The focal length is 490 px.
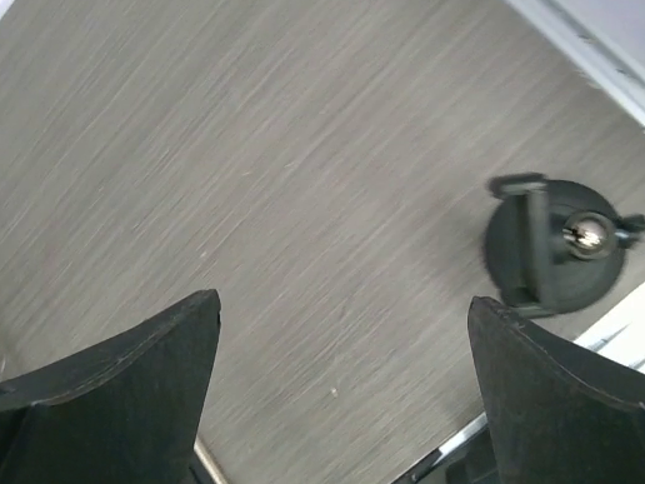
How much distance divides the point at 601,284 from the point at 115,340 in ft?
1.259

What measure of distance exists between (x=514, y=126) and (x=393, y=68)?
125 mm

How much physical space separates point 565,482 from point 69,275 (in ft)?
1.942

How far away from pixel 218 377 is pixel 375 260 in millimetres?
203

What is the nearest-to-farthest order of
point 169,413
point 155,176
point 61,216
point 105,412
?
1. point 105,412
2. point 169,413
3. point 155,176
4. point 61,216

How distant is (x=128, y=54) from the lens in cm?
55.7

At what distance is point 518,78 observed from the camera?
0.418 m

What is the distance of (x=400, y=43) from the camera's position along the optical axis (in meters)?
0.455

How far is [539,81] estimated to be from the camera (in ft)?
1.354

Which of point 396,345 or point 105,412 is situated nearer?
point 105,412

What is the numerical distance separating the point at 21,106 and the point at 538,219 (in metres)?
0.616

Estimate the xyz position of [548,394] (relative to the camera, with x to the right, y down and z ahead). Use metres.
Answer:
(0.042, 0.029, 0.089)

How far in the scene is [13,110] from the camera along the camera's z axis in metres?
0.610

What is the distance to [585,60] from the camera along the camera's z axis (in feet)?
1.318

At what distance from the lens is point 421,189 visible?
1.452 ft

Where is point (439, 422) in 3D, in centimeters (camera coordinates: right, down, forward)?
(10.5, 16.1, 42.9)

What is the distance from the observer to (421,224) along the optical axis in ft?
1.449

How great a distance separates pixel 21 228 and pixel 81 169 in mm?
110

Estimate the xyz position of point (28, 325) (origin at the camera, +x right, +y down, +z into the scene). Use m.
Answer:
(-0.345, 0.099, 0.590)

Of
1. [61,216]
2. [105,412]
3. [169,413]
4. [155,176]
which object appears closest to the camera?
[105,412]

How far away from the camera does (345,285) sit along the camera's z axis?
463mm

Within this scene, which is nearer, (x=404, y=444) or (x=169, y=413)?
(x=169, y=413)

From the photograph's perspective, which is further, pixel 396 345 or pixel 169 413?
pixel 396 345
